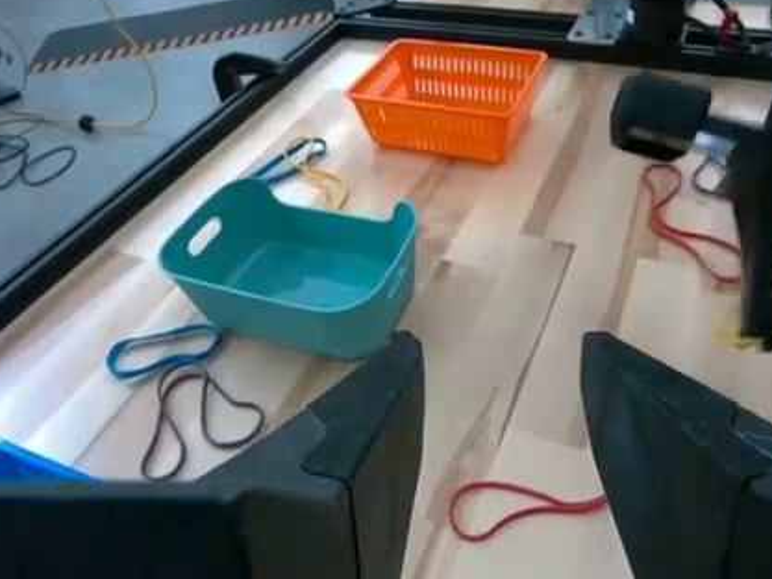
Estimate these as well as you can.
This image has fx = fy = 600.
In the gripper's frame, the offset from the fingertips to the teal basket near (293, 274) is 4.9 inches left, 4.2 inches down and 11.9 inches forward.
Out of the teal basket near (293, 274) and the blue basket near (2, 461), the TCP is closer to the blue basket.
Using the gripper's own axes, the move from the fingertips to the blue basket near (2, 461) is 8.9 inches left, 5.4 inches down and 5.3 inches forward.
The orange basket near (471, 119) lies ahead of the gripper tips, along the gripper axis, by 15.6 inches.
